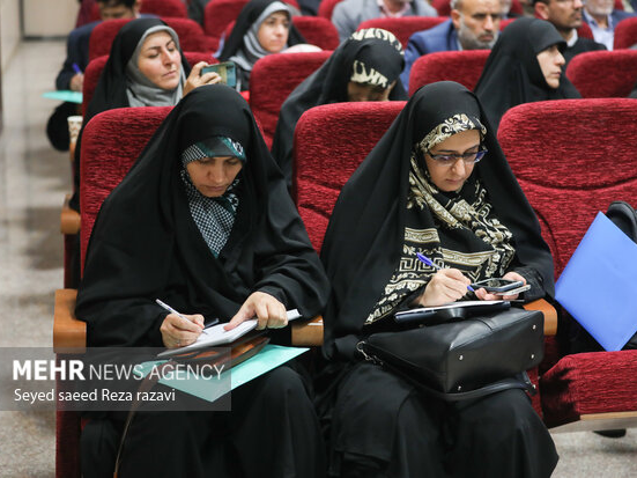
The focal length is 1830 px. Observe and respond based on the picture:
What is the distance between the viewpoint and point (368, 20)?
33.0 ft

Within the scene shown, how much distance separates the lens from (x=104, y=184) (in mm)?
5127

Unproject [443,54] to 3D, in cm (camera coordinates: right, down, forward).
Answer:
(53, -78, 771)

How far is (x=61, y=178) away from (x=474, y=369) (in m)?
6.74

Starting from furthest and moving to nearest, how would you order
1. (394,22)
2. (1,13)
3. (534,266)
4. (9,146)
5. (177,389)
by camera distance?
(1,13)
(9,146)
(394,22)
(534,266)
(177,389)

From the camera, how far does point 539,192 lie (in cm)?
557

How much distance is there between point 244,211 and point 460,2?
4553mm

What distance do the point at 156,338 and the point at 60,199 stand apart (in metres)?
5.61

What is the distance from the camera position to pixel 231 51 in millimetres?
9043

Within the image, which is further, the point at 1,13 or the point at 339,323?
the point at 1,13

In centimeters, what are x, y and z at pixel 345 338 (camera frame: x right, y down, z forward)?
(7, 25, 464)

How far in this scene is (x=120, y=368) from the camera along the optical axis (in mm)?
4284

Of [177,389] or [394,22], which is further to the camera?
[394,22]

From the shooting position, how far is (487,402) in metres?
4.24

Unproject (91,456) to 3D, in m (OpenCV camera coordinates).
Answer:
(-0.52, 0.50, 4.18)

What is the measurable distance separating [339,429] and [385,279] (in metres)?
0.54

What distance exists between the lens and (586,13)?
36.3 ft

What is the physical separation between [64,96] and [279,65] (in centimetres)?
91

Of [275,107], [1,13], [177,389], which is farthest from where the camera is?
[1,13]

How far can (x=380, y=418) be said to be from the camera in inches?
165

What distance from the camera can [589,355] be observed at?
4619 mm

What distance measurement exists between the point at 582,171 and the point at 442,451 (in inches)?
63.9

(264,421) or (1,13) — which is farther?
(1,13)
